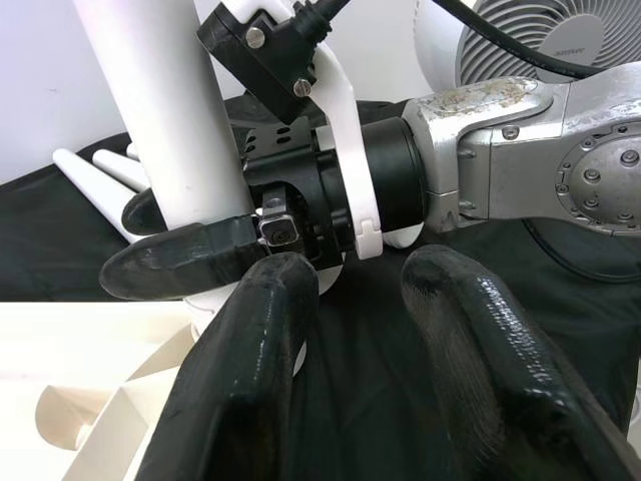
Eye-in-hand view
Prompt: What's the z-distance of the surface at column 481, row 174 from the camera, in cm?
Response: Around 15.5 centimeters

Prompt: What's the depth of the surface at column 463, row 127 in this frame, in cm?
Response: Around 14.7 centimeters

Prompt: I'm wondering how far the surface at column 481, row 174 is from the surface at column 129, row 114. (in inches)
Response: Around 5.0 inches

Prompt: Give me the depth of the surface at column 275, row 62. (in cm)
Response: Around 12.1 centimeters

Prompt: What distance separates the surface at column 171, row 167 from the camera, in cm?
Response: Around 14.0 centimeters

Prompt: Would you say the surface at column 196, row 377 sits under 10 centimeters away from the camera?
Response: Yes

